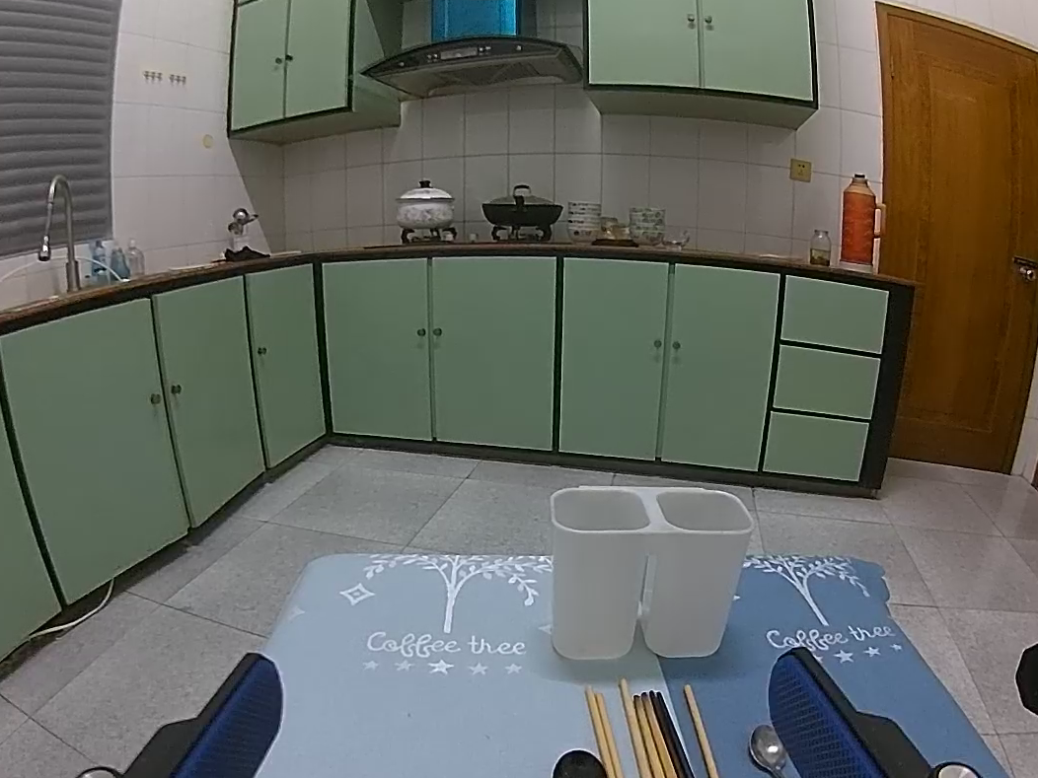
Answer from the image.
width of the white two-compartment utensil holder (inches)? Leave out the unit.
5.6

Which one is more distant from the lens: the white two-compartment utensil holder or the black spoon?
white two-compartment utensil holder

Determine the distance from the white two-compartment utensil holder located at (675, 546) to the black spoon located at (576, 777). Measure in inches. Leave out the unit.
7.0

